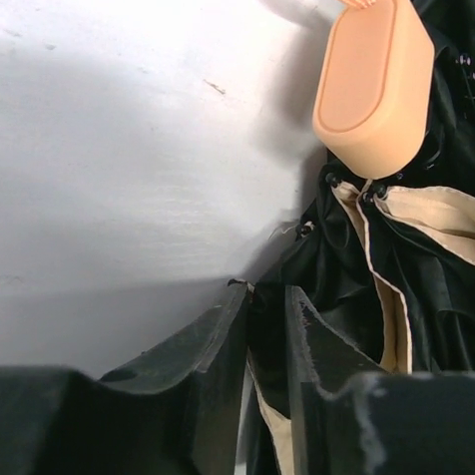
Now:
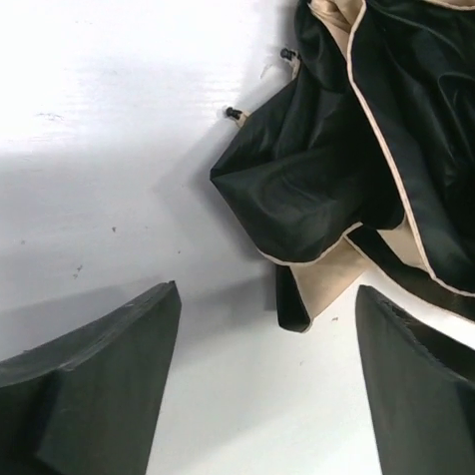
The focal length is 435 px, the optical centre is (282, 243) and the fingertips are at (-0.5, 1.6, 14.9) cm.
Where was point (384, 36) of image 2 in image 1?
[395, 249]
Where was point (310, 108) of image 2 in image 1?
[331, 282]
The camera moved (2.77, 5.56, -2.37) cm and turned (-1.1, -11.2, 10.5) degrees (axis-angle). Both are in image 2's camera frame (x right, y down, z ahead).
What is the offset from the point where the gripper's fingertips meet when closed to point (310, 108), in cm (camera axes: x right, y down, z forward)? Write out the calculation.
In image 1: (331, 282)
Lens distortion: small
With the camera's turn undone = (331, 282) rotated by (1.1, 11.2, -10.5) degrees = (426, 257)
Disparity in y = 257 − 108 = 149 px
Pixels from centre = 257 − 243 = 14 px
Depth = (focal length × move down − pixels from centre × move ahead) ÷ disparity = (435 × 5.56 − 14 × (-2.37)) ÷ 149 = (2418.6 − (-33.18)) ÷ 149 = 2451.78 ÷ 149 = 16.5 cm
Right of the camera = (x − centre x) × depth ÷ focal length = (310 − 282) × 16.5 ÷ 435 = 1.1 cm
Down from the camera = (y − centre y) × depth ÷ focal length = (108 − 243) × 16.5 ÷ 435 = -5.1 cm
From the fingertips = (right, down, depth) − fingertips = (1.1, -5.1, 16.5) − (-0.5, 1.6, 14.9) = (1.6, -6.7, 1.6) cm
Between the fingers? no
